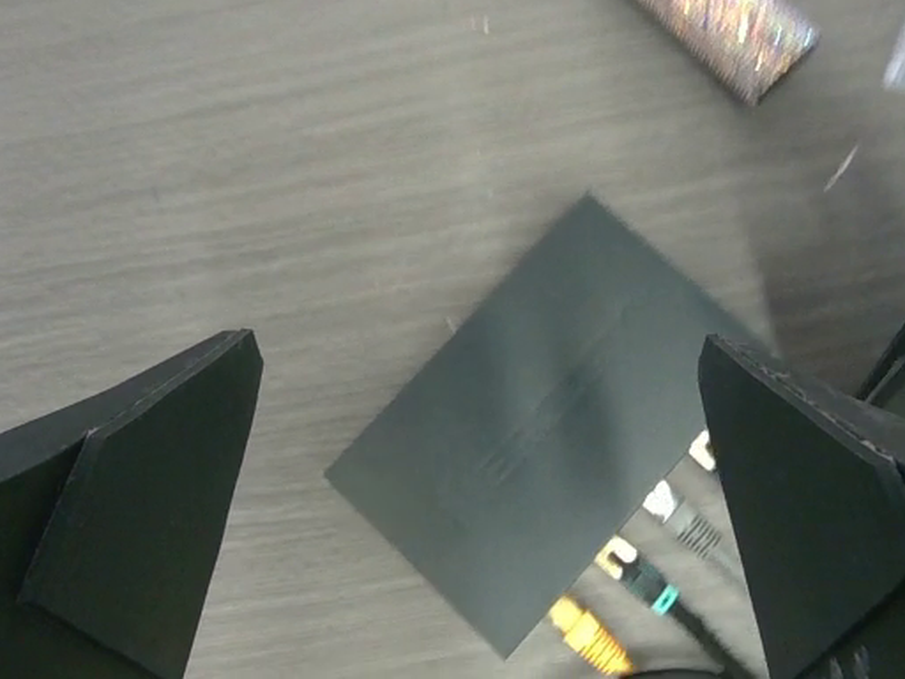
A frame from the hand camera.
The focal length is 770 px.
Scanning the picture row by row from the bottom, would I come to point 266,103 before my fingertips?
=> No.
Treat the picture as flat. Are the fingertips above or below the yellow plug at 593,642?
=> Above.
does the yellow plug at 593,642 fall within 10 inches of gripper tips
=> Yes.
